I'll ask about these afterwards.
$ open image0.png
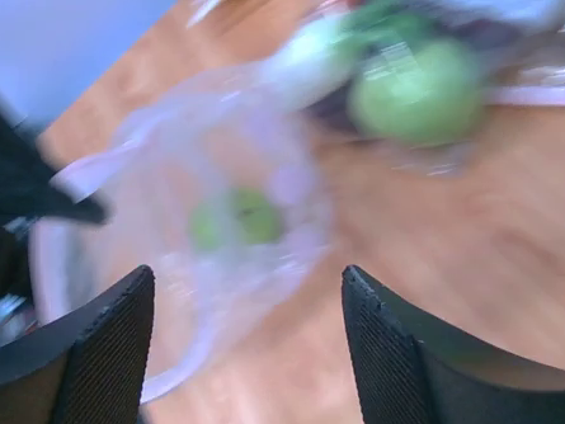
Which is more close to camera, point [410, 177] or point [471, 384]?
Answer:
point [471, 384]
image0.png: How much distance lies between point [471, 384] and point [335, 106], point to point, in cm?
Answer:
40.2
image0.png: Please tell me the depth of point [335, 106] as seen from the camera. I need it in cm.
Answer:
45.0
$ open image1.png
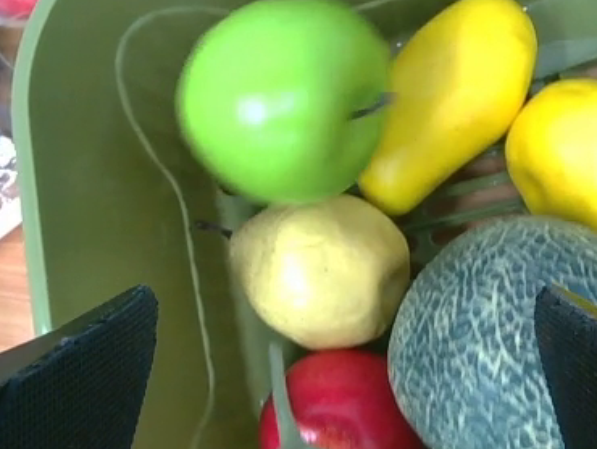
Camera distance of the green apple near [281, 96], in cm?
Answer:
20.8
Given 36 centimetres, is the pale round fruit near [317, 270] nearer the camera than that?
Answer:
yes
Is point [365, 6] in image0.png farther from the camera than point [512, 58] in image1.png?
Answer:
yes
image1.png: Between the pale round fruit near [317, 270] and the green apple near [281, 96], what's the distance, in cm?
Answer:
9.4
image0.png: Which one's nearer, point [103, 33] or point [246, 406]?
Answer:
point [246, 406]
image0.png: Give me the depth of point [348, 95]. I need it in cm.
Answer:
43.1
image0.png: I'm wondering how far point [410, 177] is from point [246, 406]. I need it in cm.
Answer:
25.1
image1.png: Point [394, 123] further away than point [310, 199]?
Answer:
yes
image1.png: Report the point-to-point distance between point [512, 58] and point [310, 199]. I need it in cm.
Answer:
12.1
